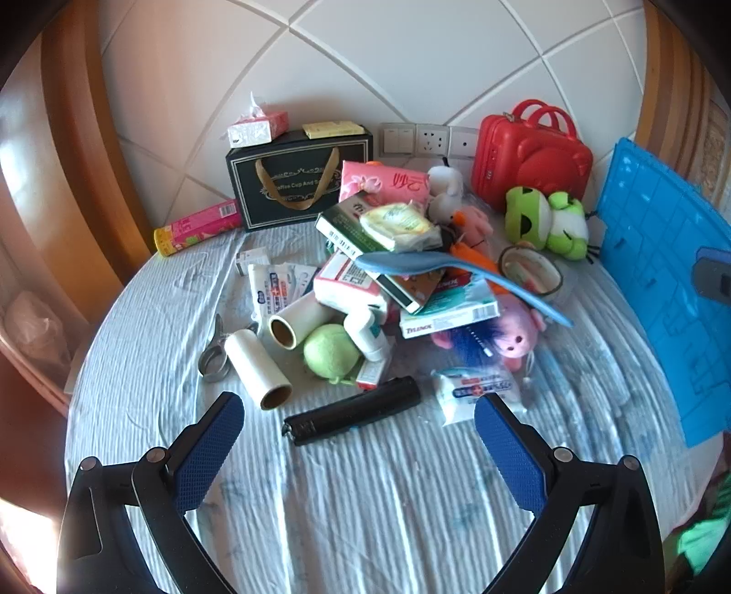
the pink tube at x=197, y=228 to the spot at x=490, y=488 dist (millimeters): 672
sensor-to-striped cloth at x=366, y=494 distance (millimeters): 250
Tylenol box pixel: x=450, y=317
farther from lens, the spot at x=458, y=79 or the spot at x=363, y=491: spot at x=458, y=79
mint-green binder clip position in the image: can't see any mint-green binder clip
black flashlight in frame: true
